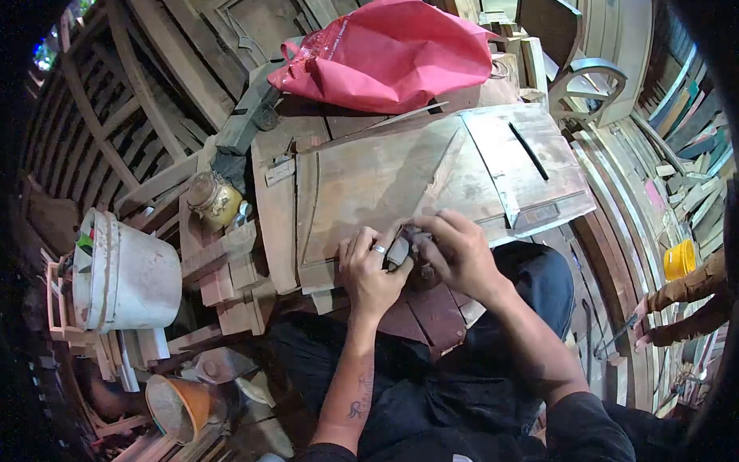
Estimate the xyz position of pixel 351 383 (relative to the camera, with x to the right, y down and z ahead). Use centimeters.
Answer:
(-2.8, 23.7, 32.7)

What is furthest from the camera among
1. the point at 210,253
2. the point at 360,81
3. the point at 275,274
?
the point at 210,253

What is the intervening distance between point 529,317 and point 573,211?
0.780 ft

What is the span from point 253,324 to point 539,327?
0.64 m

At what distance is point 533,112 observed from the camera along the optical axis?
406 mm

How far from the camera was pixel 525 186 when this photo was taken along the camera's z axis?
0.36 m

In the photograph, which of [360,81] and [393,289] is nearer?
[393,289]

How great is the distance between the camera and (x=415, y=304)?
0.99 meters

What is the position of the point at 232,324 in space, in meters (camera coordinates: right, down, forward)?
(-0.378, 0.257, 0.563)

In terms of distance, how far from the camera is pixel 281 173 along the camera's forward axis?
0.48 metres

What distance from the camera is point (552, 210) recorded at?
1.129ft

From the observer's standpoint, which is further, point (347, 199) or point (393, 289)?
point (347, 199)

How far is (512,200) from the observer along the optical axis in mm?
361

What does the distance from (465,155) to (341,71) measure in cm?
26.8

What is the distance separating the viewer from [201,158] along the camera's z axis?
27.21 inches

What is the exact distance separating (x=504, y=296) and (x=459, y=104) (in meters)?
0.41

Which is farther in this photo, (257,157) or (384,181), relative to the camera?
(257,157)

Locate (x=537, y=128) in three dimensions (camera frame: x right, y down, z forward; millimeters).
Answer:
(349, -216, 390)

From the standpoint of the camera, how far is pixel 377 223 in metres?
0.39

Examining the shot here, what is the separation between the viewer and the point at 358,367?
0.33 m

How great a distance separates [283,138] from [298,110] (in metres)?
0.08

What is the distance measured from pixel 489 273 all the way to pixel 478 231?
5.4 centimetres

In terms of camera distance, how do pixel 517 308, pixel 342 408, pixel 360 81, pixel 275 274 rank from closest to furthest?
pixel 517 308 < pixel 342 408 < pixel 360 81 < pixel 275 274
